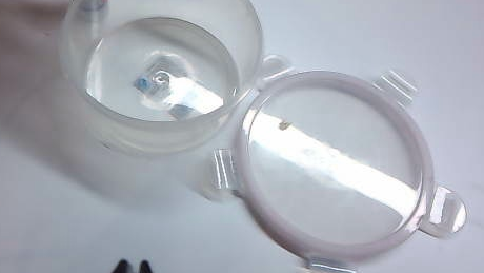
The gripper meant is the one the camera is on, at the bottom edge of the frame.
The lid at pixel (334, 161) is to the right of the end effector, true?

yes

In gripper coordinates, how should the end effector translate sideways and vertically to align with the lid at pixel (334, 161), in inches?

Shift 5.3 inches to the right and 7.2 inches down.

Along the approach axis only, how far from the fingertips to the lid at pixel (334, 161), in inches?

9.5 inches more.

